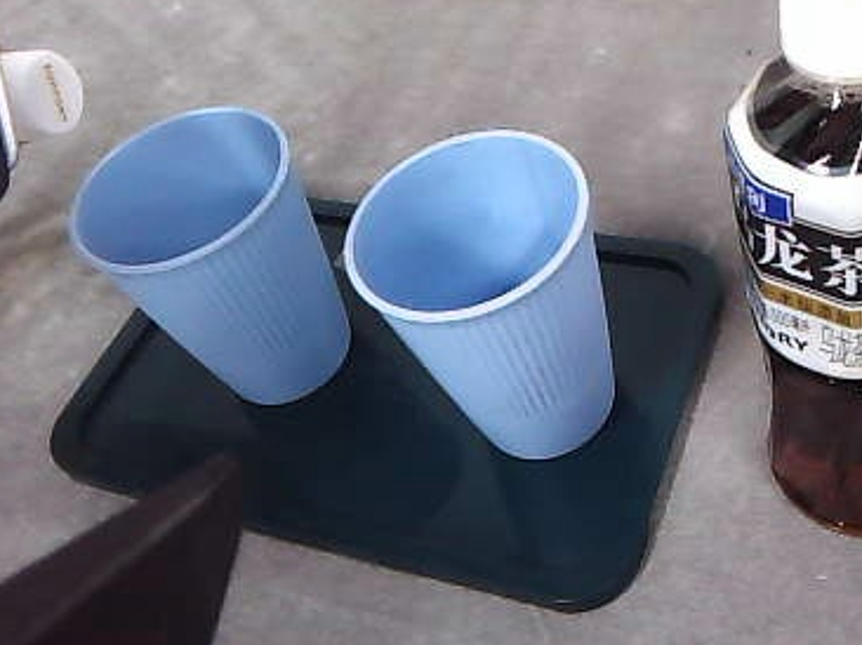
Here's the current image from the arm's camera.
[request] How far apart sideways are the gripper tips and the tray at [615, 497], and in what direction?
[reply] right 1.9 cm
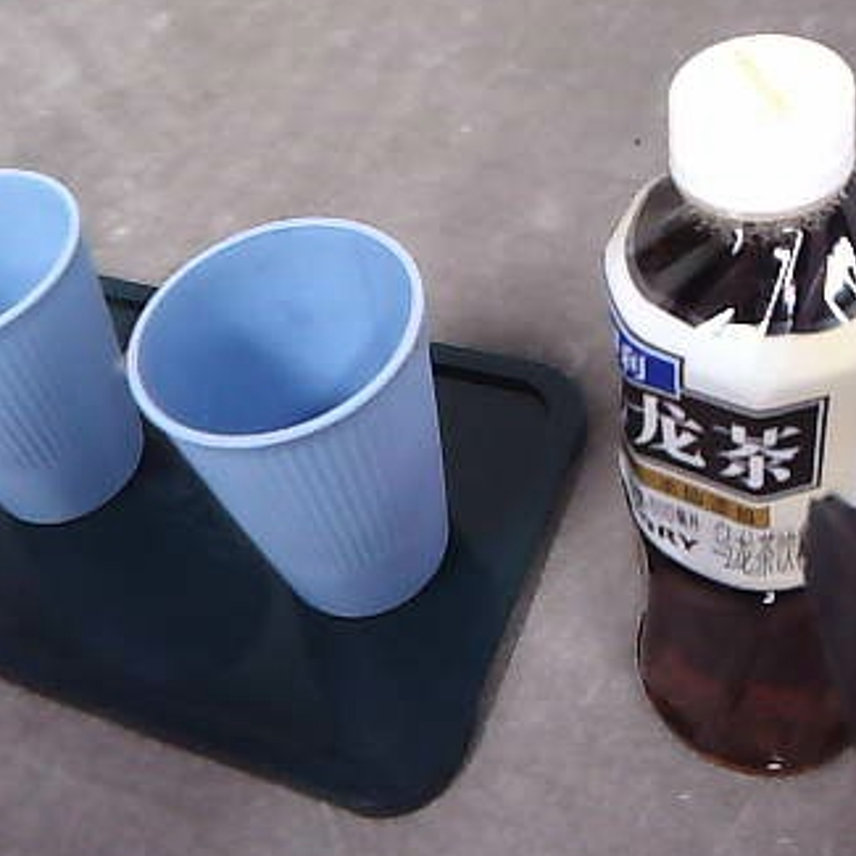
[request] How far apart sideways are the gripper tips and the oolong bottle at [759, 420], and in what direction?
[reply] right 6.6 cm
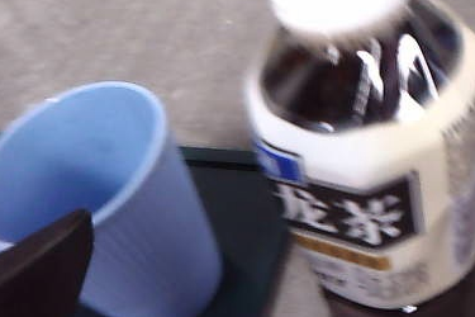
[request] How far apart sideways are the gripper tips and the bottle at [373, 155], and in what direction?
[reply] right 1.8 cm
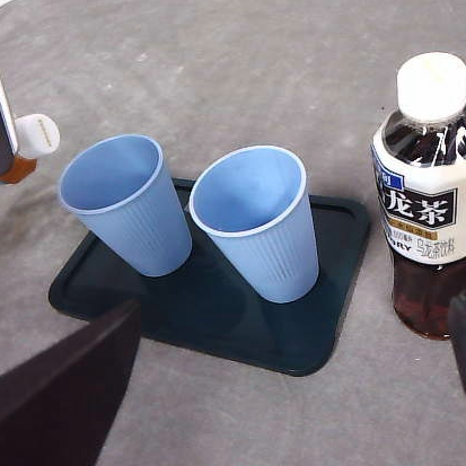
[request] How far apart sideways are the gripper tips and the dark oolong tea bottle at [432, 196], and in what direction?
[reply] right 6.6 cm
